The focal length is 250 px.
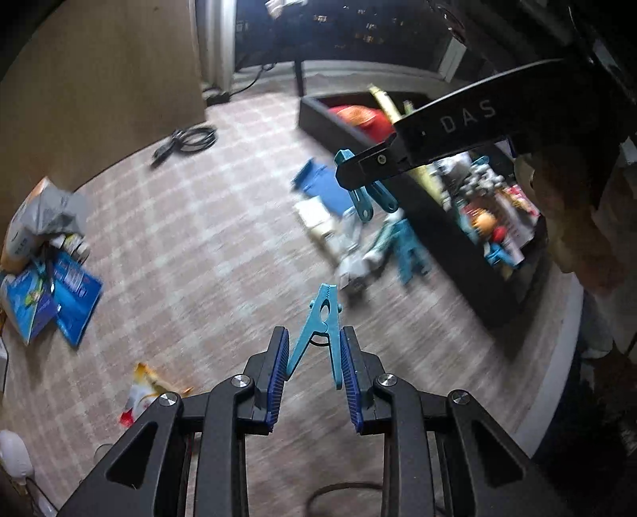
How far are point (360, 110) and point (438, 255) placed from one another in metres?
0.211

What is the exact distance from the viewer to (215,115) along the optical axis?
309 millimetres

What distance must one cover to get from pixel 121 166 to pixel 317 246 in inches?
11.90

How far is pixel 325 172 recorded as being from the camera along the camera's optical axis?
24.6 centimetres

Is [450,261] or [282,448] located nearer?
[282,448]

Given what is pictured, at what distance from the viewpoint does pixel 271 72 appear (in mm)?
395

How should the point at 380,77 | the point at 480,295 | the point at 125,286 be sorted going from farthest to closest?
the point at 380,77 → the point at 480,295 → the point at 125,286

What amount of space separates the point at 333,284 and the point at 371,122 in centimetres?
21.3

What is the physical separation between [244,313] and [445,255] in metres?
0.190

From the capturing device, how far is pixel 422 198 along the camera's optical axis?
21.0 cm

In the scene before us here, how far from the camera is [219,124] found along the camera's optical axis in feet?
0.975

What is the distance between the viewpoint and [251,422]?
0.062 metres

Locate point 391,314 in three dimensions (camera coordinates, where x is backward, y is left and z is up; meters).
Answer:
(-0.201, -0.065, -0.040)

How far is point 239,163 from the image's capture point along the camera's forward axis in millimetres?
260

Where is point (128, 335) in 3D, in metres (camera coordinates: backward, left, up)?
(-0.155, 0.158, -0.057)

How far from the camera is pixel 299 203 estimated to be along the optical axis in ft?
0.792

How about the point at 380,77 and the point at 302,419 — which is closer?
the point at 302,419

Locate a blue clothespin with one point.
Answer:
(324, 333)
